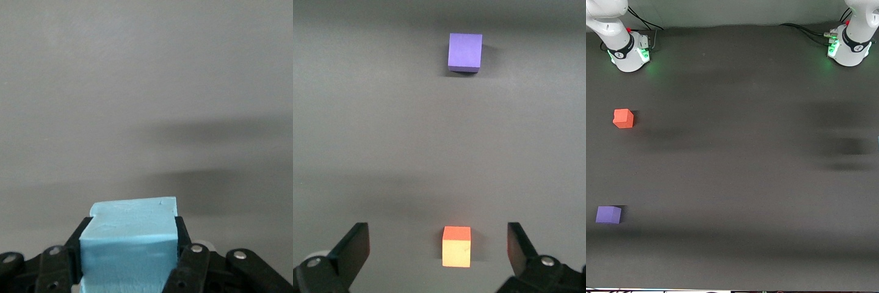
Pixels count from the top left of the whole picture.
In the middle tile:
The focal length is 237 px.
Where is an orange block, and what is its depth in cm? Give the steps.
Location: (456, 246)
Edge pixels: (456, 226), (456, 266)
Size in the image = 266 - 226 = 40 px
Actual size ≈ 8.4 cm
Depth = focal length · actual size / size in the image = 237 · 8.4 / 40 = 49.8 cm
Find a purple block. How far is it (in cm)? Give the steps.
Location: (465, 51)
Edge pixels: (463, 72), (465, 34)
Size in the image = √((465 - 463)² + (72 - 34)²) = 38 px
Actual size ≈ 7.2 cm
Depth = focal length · actual size / size in the image = 237 · 7.2 / 38 = 44.9 cm
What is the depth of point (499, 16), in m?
0.48
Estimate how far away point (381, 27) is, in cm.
50.4
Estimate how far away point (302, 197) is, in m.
0.57
